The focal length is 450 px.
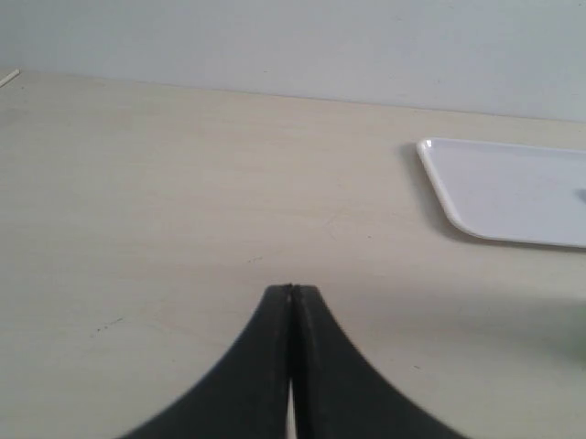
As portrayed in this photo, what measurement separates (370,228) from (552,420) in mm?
218

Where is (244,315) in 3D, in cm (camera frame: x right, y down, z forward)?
(-3.7, 9.2, 35.8)

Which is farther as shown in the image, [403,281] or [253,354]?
[403,281]

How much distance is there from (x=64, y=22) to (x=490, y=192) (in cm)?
64.1

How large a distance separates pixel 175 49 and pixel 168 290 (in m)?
0.448

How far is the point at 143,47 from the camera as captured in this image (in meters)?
0.693

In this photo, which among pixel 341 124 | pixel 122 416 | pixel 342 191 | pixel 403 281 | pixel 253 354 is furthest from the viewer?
pixel 341 124

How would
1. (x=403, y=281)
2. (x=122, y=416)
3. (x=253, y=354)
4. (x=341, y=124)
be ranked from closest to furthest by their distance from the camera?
(x=253, y=354) < (x=122, y=416) < (x=403, y=281) < (x=341, y=124)

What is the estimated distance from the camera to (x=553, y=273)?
0.423 meters

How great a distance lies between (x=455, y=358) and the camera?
13.37 inches

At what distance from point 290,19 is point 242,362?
64.8 centimetres

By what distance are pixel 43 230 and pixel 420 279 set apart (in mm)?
351

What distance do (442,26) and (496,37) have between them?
0.082 meters

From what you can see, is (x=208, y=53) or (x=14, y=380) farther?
(x=208, y=53)

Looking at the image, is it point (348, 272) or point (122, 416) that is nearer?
point (122, 416)

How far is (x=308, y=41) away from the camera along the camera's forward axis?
67.7 cm

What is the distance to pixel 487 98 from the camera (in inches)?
28.27

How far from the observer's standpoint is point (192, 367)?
1.046 ft

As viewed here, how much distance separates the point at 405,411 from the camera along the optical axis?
0.068 m

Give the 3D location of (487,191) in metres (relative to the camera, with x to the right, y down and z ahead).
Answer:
(0.230, -0.009, 0.531)

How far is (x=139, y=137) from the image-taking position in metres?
0.581

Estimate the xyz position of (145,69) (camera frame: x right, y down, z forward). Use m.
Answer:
(-0.231, -0.204, 0.716)

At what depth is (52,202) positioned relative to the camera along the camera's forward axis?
45.9 centimetres
